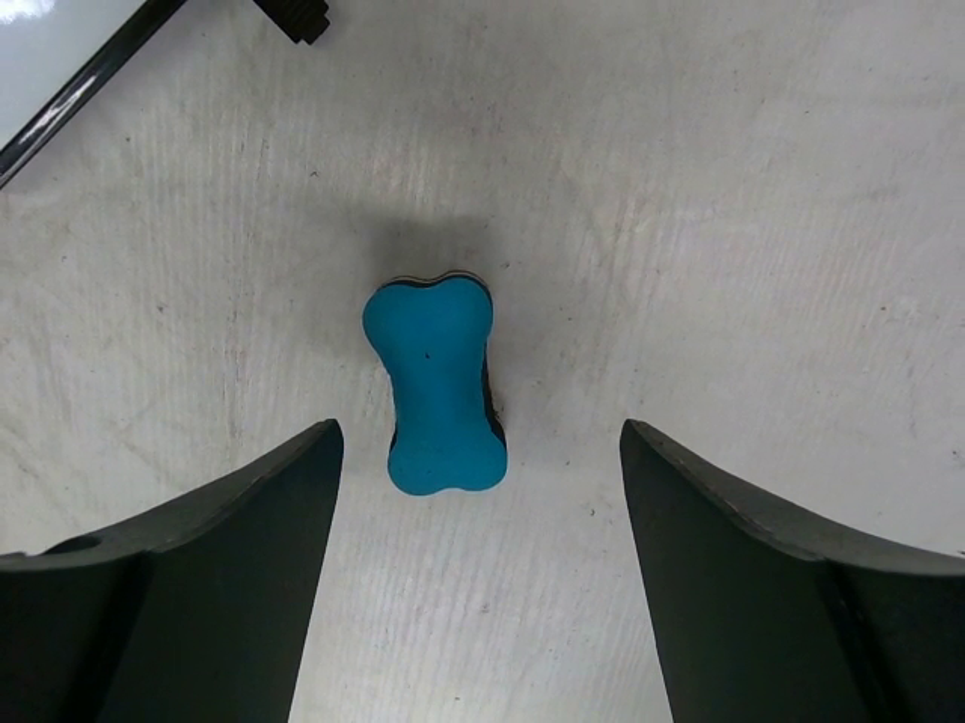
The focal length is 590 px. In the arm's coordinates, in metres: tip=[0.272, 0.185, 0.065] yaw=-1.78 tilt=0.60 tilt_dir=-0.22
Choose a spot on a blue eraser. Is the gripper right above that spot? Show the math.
Blue eraser: pixel (427, 327)
Spot straight below the gripper: (480, 390)
Offset right in the image ~ -0.016 m
Offset up in the image ~ 0.021 m
Image right, in the arm's axes = (cos(yaw), sin(yaw)) = (cos(-1.78), sin(-1.78)) = (-0.208, -0.978)
Image up, in the arm's axes = (-sin(yaw), cos(yaw)) = (0.978, -0.208)
Move = offset right * image right + offset up * image up = -0.016 * (-0.208, -0.978) + 0.021 * (0.978, -0.208) = (0.024, 0.011) m
Goal = tip + move = (0.272, 0.185) + (0.024, 0.011) = (0.296, 0.196) m
Length of the move = sqrt(0.024**2 + 0.011**2) = 0.026 m
Lined up (within 0.02 m)? 0.026 >= 0.02, so no
